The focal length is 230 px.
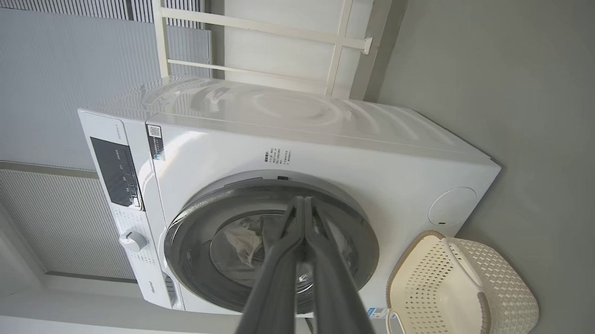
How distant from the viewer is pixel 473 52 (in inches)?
21.61

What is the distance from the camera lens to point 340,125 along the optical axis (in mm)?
484

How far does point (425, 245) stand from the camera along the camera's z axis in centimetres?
48.6

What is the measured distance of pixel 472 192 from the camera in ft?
1.480

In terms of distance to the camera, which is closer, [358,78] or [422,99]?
[422,99]

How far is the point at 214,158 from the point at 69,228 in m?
1.978

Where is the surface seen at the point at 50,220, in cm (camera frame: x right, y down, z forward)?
(-177.8, 38.3, 153.3)

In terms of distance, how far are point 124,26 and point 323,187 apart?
1.237 metres

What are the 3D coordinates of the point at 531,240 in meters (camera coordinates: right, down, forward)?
(0.405, 0.129, 0.379)

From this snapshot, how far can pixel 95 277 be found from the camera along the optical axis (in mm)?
1831

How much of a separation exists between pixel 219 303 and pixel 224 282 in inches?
2.38

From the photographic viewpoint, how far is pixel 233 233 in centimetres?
47.8

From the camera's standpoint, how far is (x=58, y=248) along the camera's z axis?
5.481ft

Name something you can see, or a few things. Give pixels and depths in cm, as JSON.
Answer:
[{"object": "dial", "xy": [133, 240], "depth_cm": 49.5}, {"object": "control panel", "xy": [113, 172], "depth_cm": 42.6}, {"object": "white rack", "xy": [267, 27], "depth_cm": 95.7}]

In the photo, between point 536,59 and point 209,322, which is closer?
point 536,59

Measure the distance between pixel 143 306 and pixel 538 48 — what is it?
2.458 metres

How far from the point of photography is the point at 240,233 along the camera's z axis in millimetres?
483

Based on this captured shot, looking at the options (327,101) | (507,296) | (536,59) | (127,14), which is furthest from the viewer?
(127,14)
